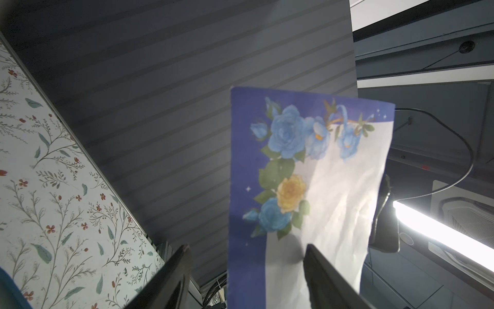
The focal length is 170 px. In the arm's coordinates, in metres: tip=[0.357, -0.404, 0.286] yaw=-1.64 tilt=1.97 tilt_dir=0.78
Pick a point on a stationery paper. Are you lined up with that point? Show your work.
Stationery paper: pixel (311, 143)
Going straight down, the gripper lands at: (246, 252)
Gap right in the image ≈ -0.024 m (as if seen from straight overhead; perspective puts the point's pixel right of the landing spot)
Gap up in the image ≈ -0.031 m (as if seen from straight overhead; perspective puts the point's pixel above the landing spot)
Image right, in the arm's axes = (cos(yaw), sin(yaw)) = (cos(-1.64), sin(-1.64)) = (-0.069, -0.998)
Image up, in the arm's axes = (-sin(yaw), cos(yaw)) = (0.998, -0.069)
Move = gap right × image right + gap up × image up = -0.024 × (-0.069, -0.998) + (-0.031) × (0.998, -0.069) = (-0.029, 0.026) m
New position = tip + move = (0.357, -0.404) + (-0.029, 0.026) = (0.328, -0.378) m
Length of the move = √((-0.029)² + 0.026²) = 0.039 m
Lined up (within 0.02 m)? 0.039 ≥ 0.02, so no
